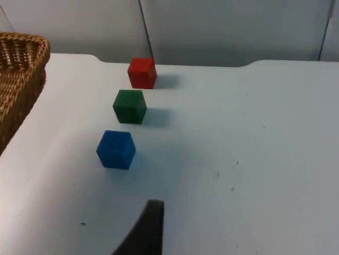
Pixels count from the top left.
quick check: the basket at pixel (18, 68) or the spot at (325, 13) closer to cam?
The basket at pixel (18, 68).
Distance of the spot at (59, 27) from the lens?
0.866 meters.
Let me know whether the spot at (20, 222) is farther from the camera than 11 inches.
Yes.
